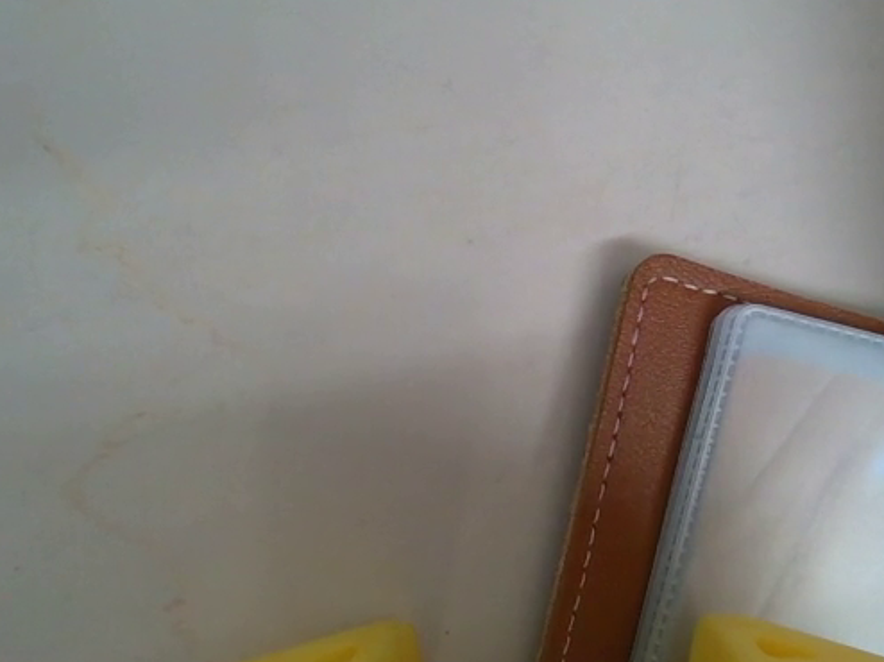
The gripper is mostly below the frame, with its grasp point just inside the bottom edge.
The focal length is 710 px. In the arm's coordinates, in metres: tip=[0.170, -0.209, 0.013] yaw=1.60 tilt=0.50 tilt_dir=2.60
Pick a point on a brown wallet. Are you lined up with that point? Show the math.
Brown wallet: at (671, 303)
Going straight down, the gripper lands at: (554, 649)
Offset right in the image ≈ 0.015 m
Offset up in the image ≈ 0.046 m
Image right, in the arm's axes = (cos(yaw), sin(yaw)) = (cos(1.60), sin(1.60)) = (-0.029, 1.000)
Image up, in the arm's axes = (-sin(yaw), cos(yaw)) = (-1.000, -0.029)
Move = offset right × image right + offset up × image up = 0.015 × (-0.029, 1.000) + 0.046 × (-1.000, -0.029) = (-0.046, 0.014) m
Goal = tip + move = (0.170, -0.209) + (-0.046, 0.014) = (0.124, -0.195) m
Length of the move = √((-0.046)² + 0.014²) = 0.048 m
Lined up (within 0.02 m)? 0.048 ≥ 0.02, so no
